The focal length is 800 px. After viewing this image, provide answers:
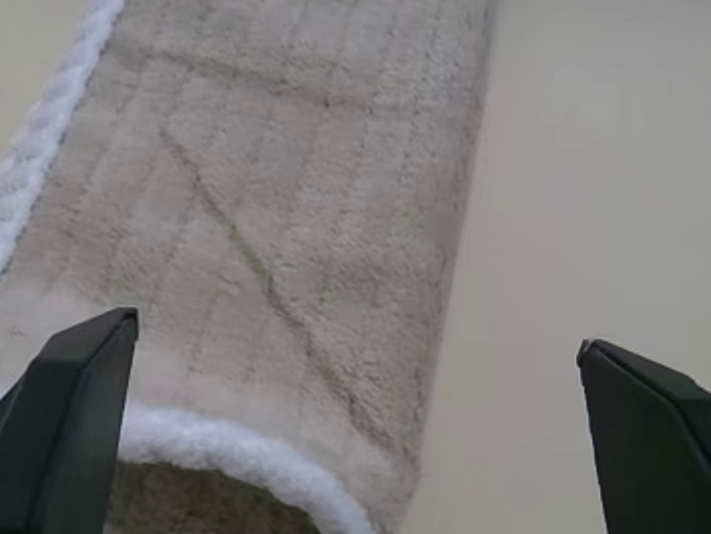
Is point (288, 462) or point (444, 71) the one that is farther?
point (444, 71)

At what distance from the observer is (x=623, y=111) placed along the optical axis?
24.0 cm

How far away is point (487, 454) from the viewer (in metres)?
0.189

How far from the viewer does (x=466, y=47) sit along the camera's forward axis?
0.757 feet

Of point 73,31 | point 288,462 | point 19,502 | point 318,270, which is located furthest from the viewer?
point 73,31

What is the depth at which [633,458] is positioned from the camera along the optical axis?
109mm

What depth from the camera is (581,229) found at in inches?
8.64

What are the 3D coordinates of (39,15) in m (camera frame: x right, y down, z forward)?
(-0.093, -0.075, 0.231)

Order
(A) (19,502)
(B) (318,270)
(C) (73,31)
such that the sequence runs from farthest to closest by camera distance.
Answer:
(C) (73,31), (B) (318,270), (A) (19,502)

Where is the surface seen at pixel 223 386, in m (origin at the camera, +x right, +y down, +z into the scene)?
(-0.029, 0.026, 0.170)

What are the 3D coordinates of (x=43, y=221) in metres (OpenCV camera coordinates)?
(-0.074, -0.011, 0.184)

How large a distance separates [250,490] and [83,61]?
12.2 cm

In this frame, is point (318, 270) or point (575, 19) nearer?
point (318, 270)

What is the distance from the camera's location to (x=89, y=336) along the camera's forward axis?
110 millimetres

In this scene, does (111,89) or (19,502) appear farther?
(111,89)

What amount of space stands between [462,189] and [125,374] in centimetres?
11.6

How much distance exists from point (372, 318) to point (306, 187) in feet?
0.128

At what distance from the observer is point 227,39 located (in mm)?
221

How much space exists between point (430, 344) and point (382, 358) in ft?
0.042

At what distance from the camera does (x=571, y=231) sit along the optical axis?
0.719 ft

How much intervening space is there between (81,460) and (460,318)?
12.6 cm

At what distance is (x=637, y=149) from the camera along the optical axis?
0.234 meters

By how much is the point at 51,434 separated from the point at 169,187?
11.5 cm
